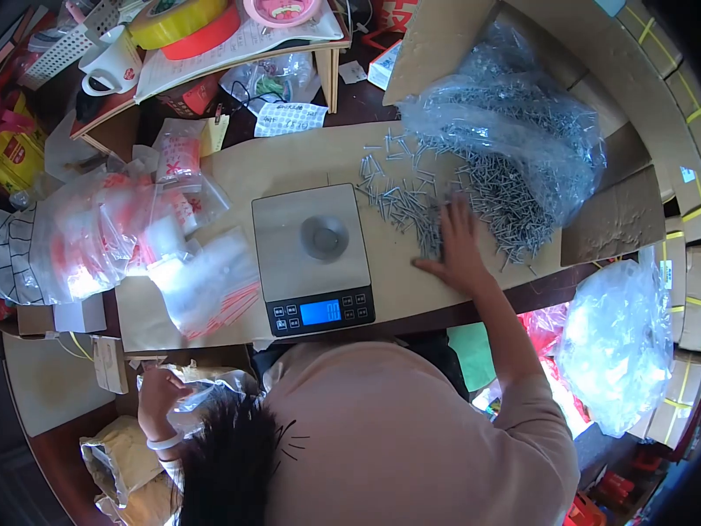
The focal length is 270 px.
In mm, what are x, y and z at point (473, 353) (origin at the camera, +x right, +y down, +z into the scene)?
(357, 256, 687)

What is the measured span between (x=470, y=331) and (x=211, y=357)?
669 mm

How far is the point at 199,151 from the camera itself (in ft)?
1.40

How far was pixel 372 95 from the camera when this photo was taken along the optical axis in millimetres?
471

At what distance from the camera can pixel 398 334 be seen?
0.46 meters

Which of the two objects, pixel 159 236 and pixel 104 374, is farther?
pixel 104 374

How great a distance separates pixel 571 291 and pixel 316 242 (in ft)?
1.92

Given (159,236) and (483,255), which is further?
(483,255)

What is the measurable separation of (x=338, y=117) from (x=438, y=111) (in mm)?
191

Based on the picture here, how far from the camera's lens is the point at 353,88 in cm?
47.1

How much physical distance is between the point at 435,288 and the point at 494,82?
1.384ft

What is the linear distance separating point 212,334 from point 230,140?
35.7 centimetres

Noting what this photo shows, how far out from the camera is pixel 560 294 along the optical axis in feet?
1.52

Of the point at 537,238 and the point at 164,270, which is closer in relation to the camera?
the point at 164,270

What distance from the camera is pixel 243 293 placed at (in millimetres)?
415

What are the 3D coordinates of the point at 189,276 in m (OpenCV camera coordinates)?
(-0.266, 0.023, 0.392)

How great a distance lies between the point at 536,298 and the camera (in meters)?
0.46

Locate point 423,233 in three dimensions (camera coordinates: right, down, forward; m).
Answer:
(0.124, -0.050, 0.443)

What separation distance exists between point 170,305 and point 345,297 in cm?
30.1

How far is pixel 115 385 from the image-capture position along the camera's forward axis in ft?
1.52

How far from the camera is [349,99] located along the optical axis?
0.47 meters
